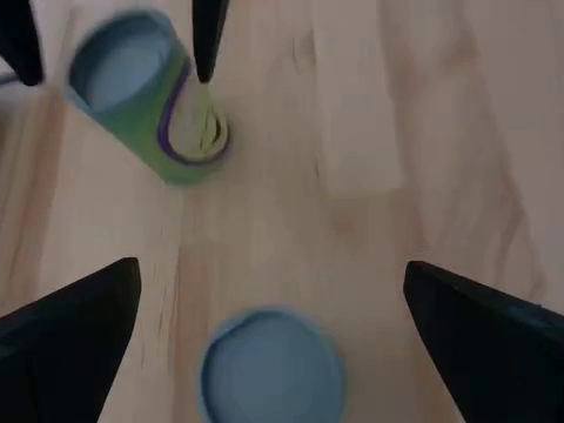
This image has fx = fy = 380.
Operator: From the point at [94, 87], how far is the teal can at [272, 364]?
Robot: 15.5 centimeters
Operator: From the point at [150, 92], how far is the point at [461, 116]?
Robot: 16.0 centimeters
Operator: From the point at [284, 317], how far is the point at [115, 169]?
Robot: 16.3 centimeters
Operator: From the point at [33, 322], how far is the point at [28, 216]?
Robot: 24.4 centimeters
Operator: depth check: the point at [33, 322] vs the point at [150, 92], which is farther
Robot: the point at [150, 92]
Operator: Please report the distance between the lens and the point at [28, 216].
Robot: 25.9 centimeters
Operator: Would the point at [284, 317] be farther from the viewpoint than the point at [115, 169]? Reply YES or NO.
Robot: NO
